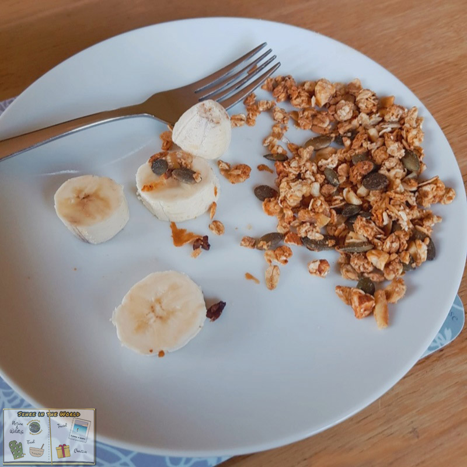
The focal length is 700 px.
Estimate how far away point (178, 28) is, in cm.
29.7
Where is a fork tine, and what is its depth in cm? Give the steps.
Position in the image: (239, 82)
Edge pixels: (199, 100), (275, 58)
Apparent size = √((275 - 199)² + (100 - 58)²) = 87 px
Actual size ≈ 3.6 cm
Distance from the camera = focal length · actual size / apparent size = 700 · 3.6 / 87 = 29.0 cm
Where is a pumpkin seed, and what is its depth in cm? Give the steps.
Position in the image: (319, 243)
Edge pixels: (303, 243), (335, 243)
Apparent size = 335 - 303 = 32 px
Actual size ≈ 1.2 cm
Distance from the camera = focal length · actual size / apparent size = 700 · 1.2 / 32 = 26.2 cm
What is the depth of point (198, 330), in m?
0.24
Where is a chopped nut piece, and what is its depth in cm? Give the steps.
Position in the image: (380, 309)
Edge pixels: (379, 290), (382, 328)
Apparent size = √((382 - 379)² + (328 - 290)²) = 38 px
Actual size ≈ 1.4 cm
Distance from the camera = focal length · actual size / apparent size = 700 · 1.4 / 38 = 25.8 cm
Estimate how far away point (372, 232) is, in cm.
25.8
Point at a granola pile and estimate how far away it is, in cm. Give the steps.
Position in the image: (349, 186)
Edge pixels: (305, 81), (386, 324)
Apparent size = √((386 - 305)² + (324 - 81)²) = 256 px
Actual size ≈ 9.8 cm
Distance from the camera = focal length · actual size / apparent size = 700 · 9.8 / 256 = 26.8 cm
